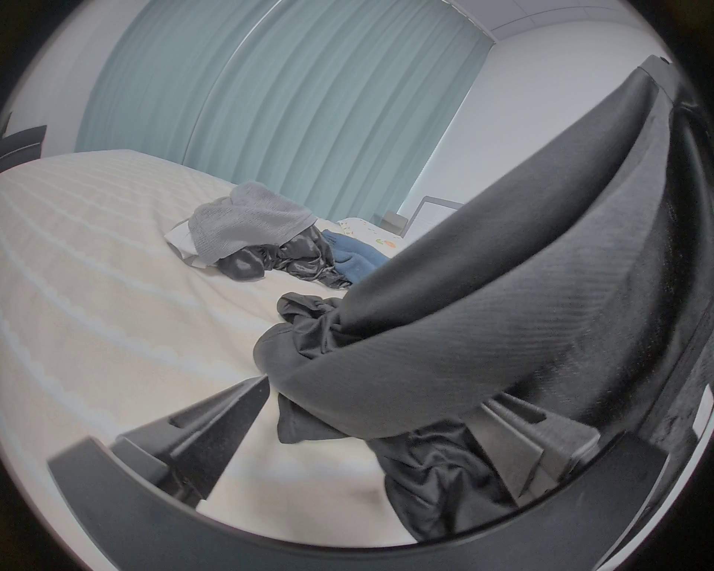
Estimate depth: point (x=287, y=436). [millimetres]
121 mm
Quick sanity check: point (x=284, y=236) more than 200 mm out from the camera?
yes
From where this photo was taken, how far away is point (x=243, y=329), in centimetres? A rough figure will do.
19 cm
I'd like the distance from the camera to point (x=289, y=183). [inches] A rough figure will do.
49 in
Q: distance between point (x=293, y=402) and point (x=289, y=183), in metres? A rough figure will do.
1.45 m
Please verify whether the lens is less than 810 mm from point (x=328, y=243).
yes
